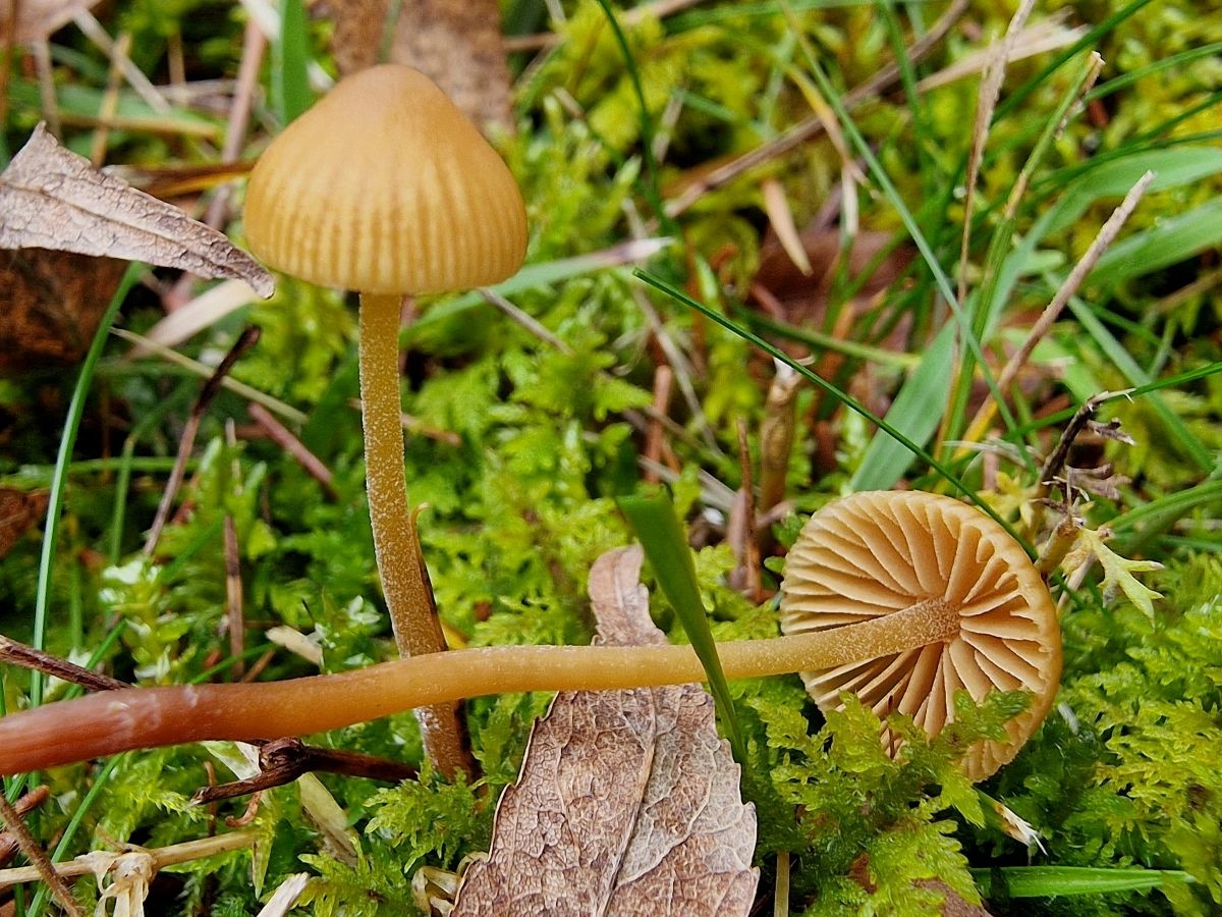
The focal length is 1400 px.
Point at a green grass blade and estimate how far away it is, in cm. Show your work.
Position in the image: (62, 469)
Edges: (30, 703), (128, 267)
Size in the image = √((128 − 30)² + (703 − 267)²) = 447 px
True size ≈ 2.7 cm
Distance = focal length × true size / size in the image = 1400 × 2.7 / 447 = 8.5 cm
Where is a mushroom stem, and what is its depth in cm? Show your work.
Position in the image: (399, 525)
Edges: (363, 293), (444, 774)
Size in the image = √((444 − 363)² + (774 − 293)²) = 488 px
True size ≈ 2.7 cm
Distance = focal length × true size / size in the image = 1400 × 2.7 / 488 = 7.7 cm
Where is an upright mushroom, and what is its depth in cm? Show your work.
Position in the image: (387, 246)
Edges: (373, 69), (441, 769)
Size in the image = √((441 − 373)² + (769 − 69)²) = 703 px
True size ≈ 3.4 cm
Distance = focal length × true size / size in the image = 1400 × 3.4 / 703 = 6.8 cm
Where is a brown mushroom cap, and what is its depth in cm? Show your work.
Position in the image: (915, 573)
Edges: (808, 524), (1050, 702)
Size in the image = √((1050 − 808)² + (702 − 524)²) = 300 px
True size ≈ 1.7 cm
Distance = focal length × true size / size in the image = 1400 × 1.7 / 300 = 7.9 cm
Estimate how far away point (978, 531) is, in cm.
7.2
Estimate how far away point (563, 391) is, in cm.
10.2
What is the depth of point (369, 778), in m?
0.079
